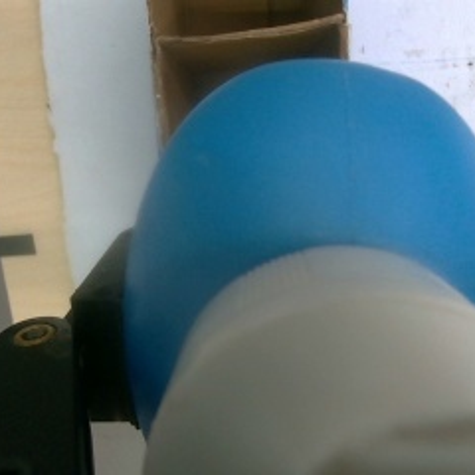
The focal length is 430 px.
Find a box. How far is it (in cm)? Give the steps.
Location: (244, 44)
Edges: (155, 72), (345, 54)
Span in the image = √((345 - 155)² + (72 - 54)²) = 191 px
Physical span ≈ 9.7 cm
Distance = focal length × physical span / span in the image = 430 × 9.7 / 191 = 21.8 cm
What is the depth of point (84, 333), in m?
0.093
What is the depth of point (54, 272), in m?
0.440
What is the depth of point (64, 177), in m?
0.409
